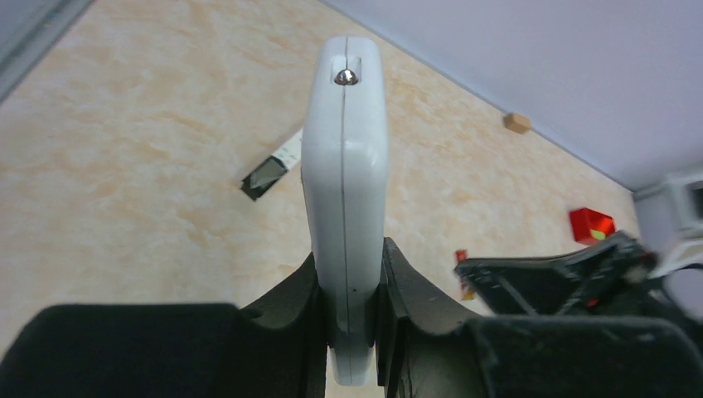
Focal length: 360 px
Of the point at (x=468, y=211) and the point at (x=23, y=128), the more remote from the camera is the point at (x=468, y=211).
Of the point at (x=333, y=217) and the point at (x=170, y=187), the camera is farther from the point at (x=170, y=187).
As the crow flies, the point at (x=363, y=199) to the point at (x=419, y=70) is 650 mm.
The distance from the point at (x=170, y=187) to the point at (x=333, y=217) is 369 mm.
